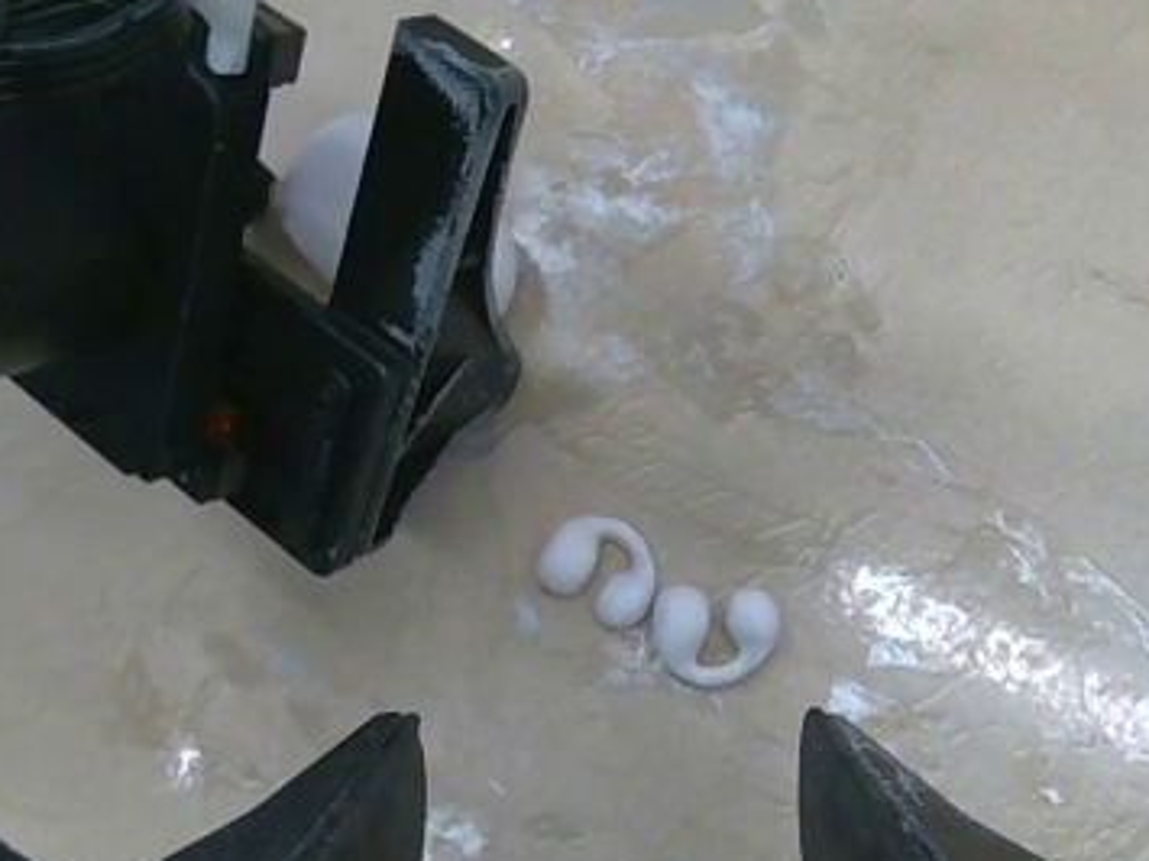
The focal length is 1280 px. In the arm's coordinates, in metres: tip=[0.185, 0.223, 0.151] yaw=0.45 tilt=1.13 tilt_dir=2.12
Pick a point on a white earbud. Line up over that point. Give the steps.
White earbud: at (568, 568)
Going straight down, the gripper lands at: (737, 819)
Error right in the image ≈ -0.034 m
Error up in the image ≈ 0.055 m
Image right, in the arm's axes = (cos(yaw), sin(yaw)) = (cos(0.45), sin(0.45)) = (0.900, 0.435)
Image up, in the arm's axes = (-sin(yaw), cos(yaw)) = (-0.435, 0.900)
Move = error right × image right + error up × image up = -0.034 × (0.900, 0.435) + 0.055 × (-0.435, 0.900) = (-0.055, 0.035) m
Target = tip + move = (0.185, 0.223) + (-0.055, 0.035) = (0.130, 0.258) m
Length of the move = √((-0.055)² + 0.035²) = 0.065 m
Lined up to begin with (within 0.02 m)? 0.065 ≥ 0.02, so no
